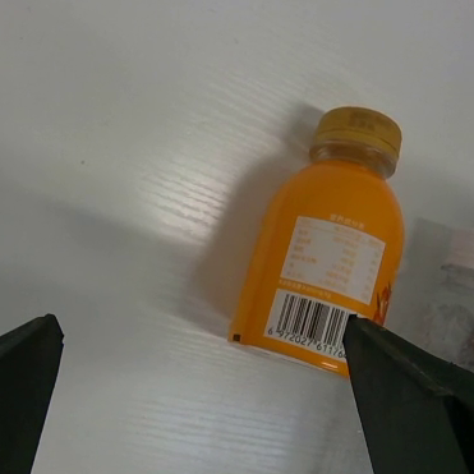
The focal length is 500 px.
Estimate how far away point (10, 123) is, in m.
0.21
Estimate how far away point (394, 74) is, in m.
0.26
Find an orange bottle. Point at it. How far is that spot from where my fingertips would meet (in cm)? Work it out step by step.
Where the fingertips would meet: at (200, 328), depth ~ 14.9 cm
Orange bottle: at (325, 262), depth ~ 19.6 cm
Forward = object depth - fingertip depth = 19.6 - 14.9 = 4.7 cm
Right of the fingertips ~ 4.6 cm
Down from the fingertips ~ -2.0 cm
Straight-line distance = sqrt(forward**2 + right**2 + down**2) = sqrt(4.7**2 + 4.6**2 + (-2.0)**2) = 6.9 cm
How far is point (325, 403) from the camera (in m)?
0.28
